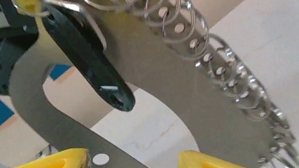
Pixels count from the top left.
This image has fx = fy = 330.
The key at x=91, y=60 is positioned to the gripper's left.
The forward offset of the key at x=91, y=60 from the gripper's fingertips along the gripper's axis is 3.2 centimeters.
